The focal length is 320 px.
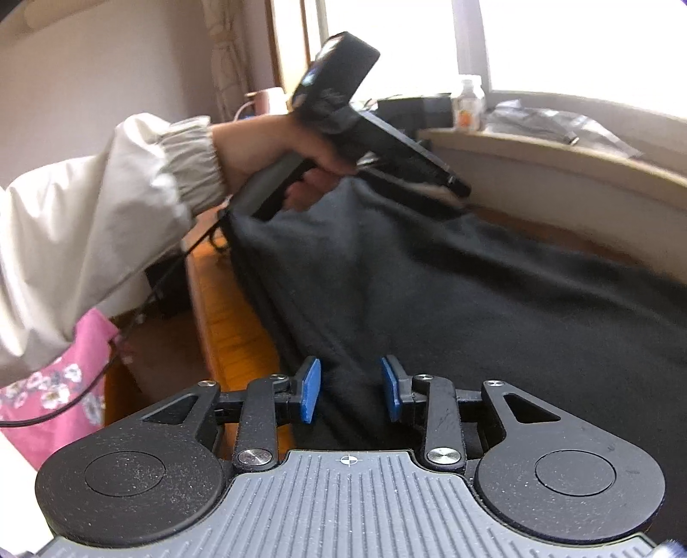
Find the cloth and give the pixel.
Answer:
(494, 301)

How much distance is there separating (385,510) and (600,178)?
0.37 metres

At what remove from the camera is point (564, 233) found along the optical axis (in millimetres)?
336

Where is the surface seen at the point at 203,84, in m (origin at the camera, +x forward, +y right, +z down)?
(1.187, -0.717, -0.990)

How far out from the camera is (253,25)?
939 mm

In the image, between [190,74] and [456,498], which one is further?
[190,74]

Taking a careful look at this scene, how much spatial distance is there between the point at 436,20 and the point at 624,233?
2.076 ft

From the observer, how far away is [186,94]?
119.0cm

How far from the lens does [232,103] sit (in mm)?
1150

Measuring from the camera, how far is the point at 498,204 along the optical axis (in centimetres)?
42.0

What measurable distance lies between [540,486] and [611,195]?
0.39 meters

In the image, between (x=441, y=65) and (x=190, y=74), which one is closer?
(x=441, y=65)

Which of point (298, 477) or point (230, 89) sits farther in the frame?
point (230, 89)

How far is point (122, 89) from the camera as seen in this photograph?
3.429 ft

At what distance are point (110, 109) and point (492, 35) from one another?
166.8 cm

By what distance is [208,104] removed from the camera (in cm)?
123.7

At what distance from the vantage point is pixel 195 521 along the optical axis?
3.6cm

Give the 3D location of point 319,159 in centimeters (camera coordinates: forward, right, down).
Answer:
(23.9, -2.6, -10.3)
